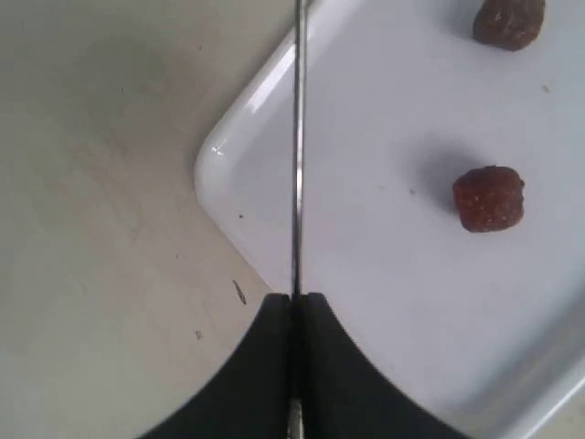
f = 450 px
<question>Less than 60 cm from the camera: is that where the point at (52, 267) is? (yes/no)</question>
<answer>yes</answer>
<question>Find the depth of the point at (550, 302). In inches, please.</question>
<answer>6.7 in</answer>
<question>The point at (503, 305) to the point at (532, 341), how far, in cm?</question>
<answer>1.6 cm</answer>
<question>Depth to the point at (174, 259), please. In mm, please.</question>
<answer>255 mm</answer>
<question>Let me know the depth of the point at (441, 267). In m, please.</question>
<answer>0.189 m</answer>
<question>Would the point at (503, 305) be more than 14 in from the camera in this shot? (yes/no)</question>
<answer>no</answer>
